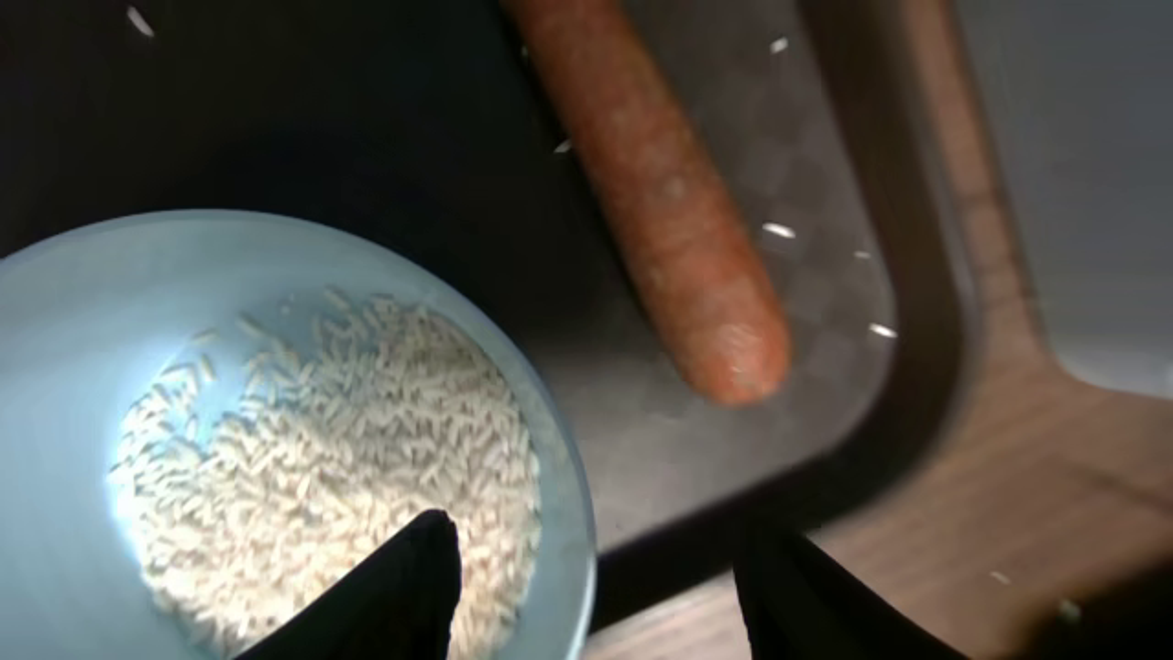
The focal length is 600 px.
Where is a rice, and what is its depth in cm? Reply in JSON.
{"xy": [330, 479], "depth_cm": 13.5}
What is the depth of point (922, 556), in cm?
16.9
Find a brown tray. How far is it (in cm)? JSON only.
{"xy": [275, 110], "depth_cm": 13.0}
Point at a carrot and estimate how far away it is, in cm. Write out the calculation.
Pixel: (662, 184)
Endpoints: (603, 213), (711, 162)
Apparent span = √((711 - 603)² + (213 - 162)²) = 119 px
Actual span ≈ 2.4 cm
Depth = focal length × actual span / apparent span = 600 × 2.4 / 119 = 12.1 cm
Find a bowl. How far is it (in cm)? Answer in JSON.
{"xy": [83, 321], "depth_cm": 11.1}
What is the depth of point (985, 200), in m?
0.151
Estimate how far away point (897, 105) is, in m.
0.139
